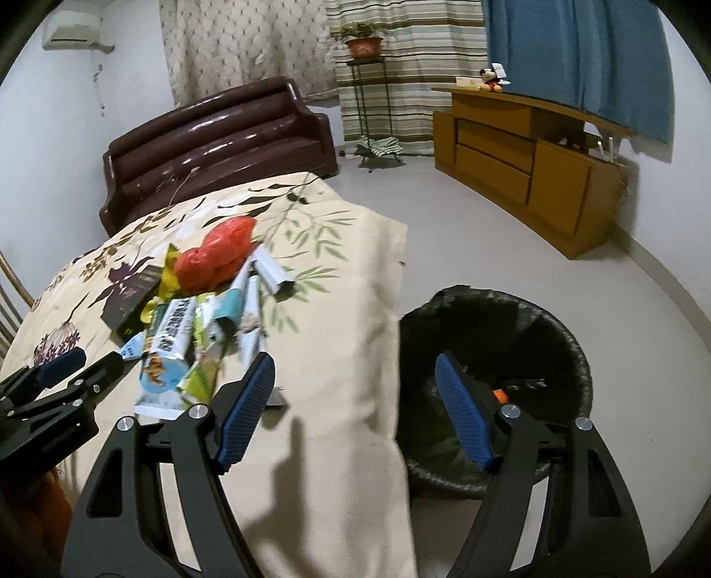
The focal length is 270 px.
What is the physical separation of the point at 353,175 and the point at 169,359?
2.15m

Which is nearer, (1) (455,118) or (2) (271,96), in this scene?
(1) (455,118)

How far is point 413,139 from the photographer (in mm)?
2131

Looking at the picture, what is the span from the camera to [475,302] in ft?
1.07

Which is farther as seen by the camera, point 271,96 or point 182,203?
point 271,96

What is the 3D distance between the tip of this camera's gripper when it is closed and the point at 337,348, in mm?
38

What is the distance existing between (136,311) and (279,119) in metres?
2.48

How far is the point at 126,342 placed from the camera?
0.604ft

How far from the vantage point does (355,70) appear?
5.839 ft

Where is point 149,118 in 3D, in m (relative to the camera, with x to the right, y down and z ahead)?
(-2.012, -1.641, 1.710)

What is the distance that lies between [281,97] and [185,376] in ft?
8.70

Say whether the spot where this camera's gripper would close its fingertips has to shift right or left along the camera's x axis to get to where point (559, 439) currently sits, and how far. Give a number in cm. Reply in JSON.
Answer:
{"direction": "right", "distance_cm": 6.1}

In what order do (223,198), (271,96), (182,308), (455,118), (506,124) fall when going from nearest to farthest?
(182,308) → (223,198) → (506,124) → (455,118) → (271,96)

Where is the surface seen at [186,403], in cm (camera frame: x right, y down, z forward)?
(-10.0, 6.9, 13.0)

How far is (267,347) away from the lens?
17.0 centimetres

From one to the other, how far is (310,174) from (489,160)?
1319 mm

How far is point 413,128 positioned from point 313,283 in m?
2.37

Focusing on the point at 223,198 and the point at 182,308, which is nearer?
the point at 182,308

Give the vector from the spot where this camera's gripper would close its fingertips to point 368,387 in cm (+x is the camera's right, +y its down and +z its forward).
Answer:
(0.6, 2.2, 2.5)

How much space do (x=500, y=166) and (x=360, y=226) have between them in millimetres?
1437

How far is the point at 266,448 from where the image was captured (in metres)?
0.12

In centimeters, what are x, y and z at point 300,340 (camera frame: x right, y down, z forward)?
(-3.5, 3.4, 17.0)

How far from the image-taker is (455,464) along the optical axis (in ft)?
0.68

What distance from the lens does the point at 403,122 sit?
2042mm

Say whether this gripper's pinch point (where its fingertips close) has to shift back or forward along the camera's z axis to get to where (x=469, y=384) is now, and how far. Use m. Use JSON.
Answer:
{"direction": "back", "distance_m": 0.043}

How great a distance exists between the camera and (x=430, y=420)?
299mm

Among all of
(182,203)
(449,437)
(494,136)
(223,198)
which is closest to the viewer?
(449,437)
